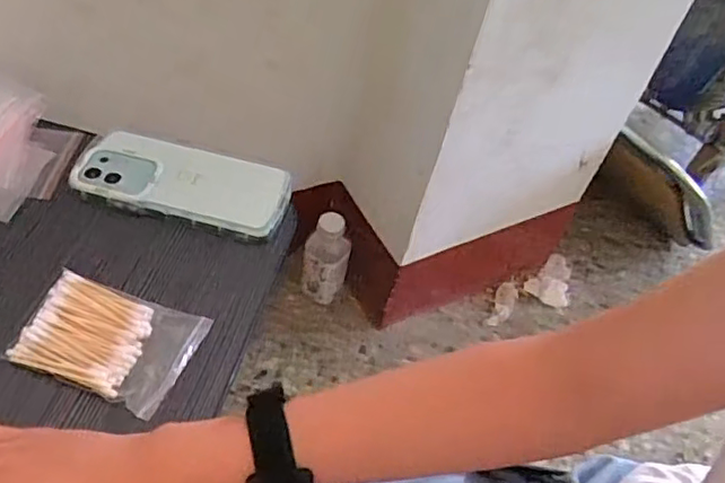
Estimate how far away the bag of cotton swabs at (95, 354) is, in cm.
40.9
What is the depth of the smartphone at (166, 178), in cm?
50.9
